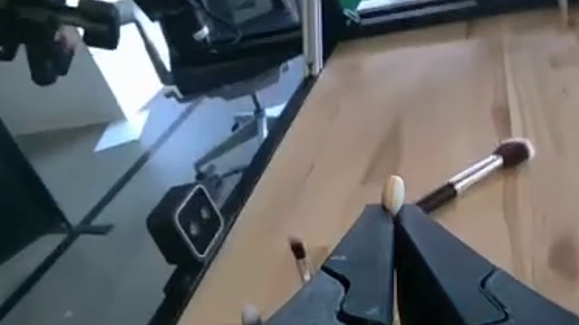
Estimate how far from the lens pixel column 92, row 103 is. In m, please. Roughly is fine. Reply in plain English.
Looking through the camera, pixel column 92, row 103 is about 3.4 meters away.
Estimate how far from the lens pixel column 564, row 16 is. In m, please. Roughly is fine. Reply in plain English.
Looking through the camera, pixel column 564, row 16 is about 0.6 meters away.
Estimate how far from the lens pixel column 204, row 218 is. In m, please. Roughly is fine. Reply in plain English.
Looking through the camera, pixel column 204, row 218 is about 0.4 meters away.
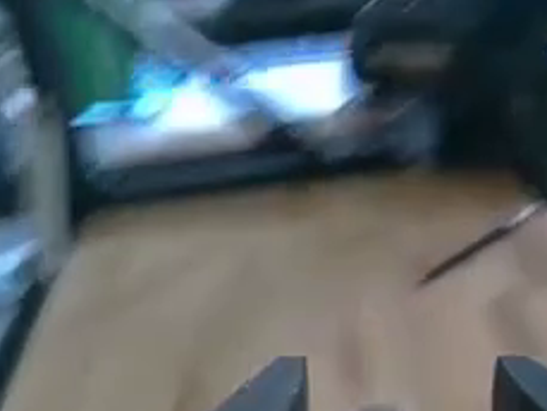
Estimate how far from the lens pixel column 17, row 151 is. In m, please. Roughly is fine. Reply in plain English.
Looking through the camera, pixel column 17, row 151 is about 0.7 meters away.
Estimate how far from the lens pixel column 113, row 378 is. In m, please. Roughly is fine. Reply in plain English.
Looking through the camera, pixel column 113, row 378 is about 0.5 meters away.
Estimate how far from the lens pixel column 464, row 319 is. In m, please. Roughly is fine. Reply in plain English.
Looking through the camera, pixel column 464, row 319 is about 0.5 meters away.
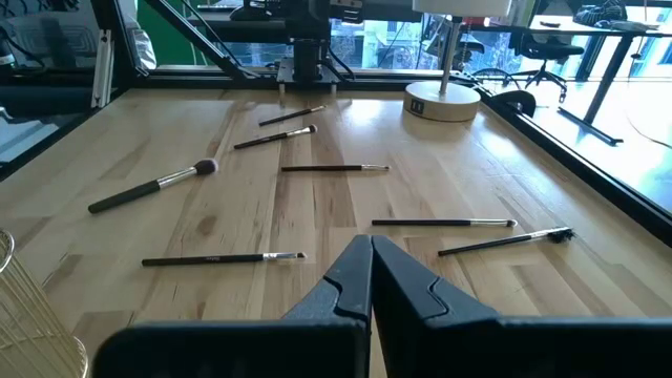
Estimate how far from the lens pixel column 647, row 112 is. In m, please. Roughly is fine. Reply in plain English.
Looking through the camera, pixel column 647, row 112 is about 3.1 meters away.
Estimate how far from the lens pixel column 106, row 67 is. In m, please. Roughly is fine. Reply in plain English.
Looking through the camera, pixel column 106, row 67 is about 0.6 meters away.
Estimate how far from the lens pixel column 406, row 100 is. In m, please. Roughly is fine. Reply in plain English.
Looking through the camera, pixel column 406, row 100 is about 0.6 meters away.
